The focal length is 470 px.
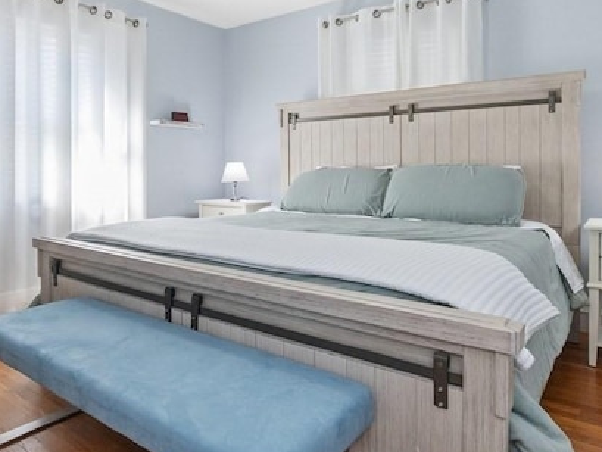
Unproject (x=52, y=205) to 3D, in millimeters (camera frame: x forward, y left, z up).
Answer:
(3063, 1722, 141)

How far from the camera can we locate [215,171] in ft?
15.0

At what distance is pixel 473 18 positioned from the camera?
3.18 metres

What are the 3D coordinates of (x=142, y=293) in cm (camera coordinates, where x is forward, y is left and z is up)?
(187, 65, -27)

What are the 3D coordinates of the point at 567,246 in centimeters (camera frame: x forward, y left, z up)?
(289, -149, -10)

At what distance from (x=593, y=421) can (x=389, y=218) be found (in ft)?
4.20

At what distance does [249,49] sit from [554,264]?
317 centimetres

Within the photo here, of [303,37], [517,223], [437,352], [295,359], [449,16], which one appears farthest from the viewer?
[303,37]

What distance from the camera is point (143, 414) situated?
114 centimetres

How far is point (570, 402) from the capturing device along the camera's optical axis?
225 cm

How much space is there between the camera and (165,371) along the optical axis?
51.4 inches

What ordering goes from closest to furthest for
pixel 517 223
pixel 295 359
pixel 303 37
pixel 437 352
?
pixel 437 352 → pixel 295 359 → pixel 517 223 → pixel 303 37

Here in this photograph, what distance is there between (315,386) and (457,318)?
388 millimetres

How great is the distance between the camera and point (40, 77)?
9.52 feet

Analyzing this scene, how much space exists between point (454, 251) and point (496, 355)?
0.56 m

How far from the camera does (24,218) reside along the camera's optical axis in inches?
115

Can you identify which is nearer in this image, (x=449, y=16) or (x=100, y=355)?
(x=100, y=355)

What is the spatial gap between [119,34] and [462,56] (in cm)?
250

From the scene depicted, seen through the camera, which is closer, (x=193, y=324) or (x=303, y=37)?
(x=193, y=324)

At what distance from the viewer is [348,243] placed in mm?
1787

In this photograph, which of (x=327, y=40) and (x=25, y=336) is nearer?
(x=25, y=336)

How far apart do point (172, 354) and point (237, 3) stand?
3.33 metres

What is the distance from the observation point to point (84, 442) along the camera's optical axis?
1725 mm
